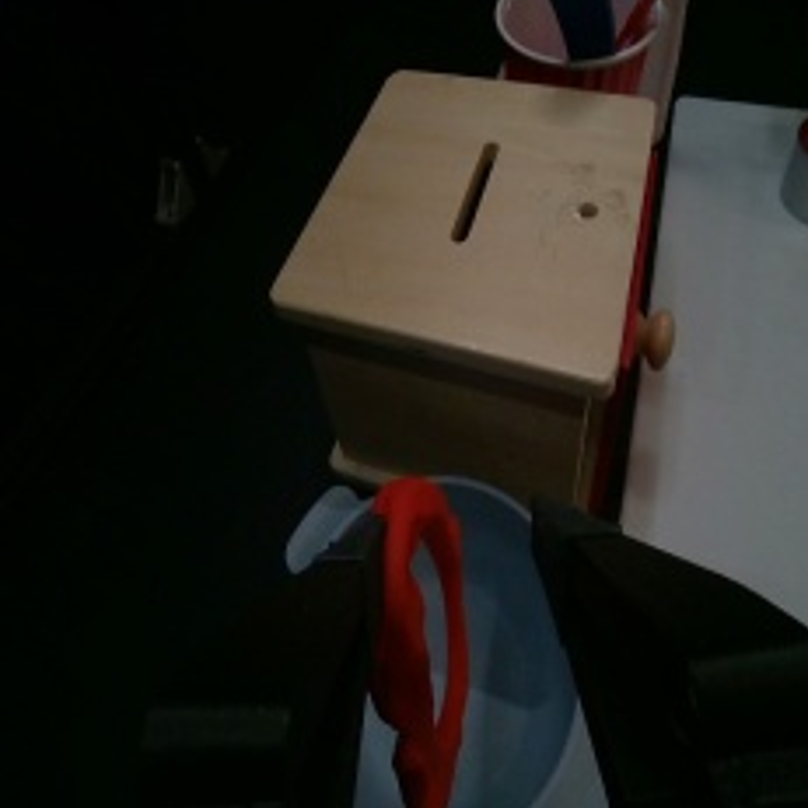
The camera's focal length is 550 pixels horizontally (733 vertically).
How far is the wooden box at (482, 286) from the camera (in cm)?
22.9
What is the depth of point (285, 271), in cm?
23.6
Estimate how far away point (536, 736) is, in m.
0.224
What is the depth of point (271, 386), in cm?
34.6
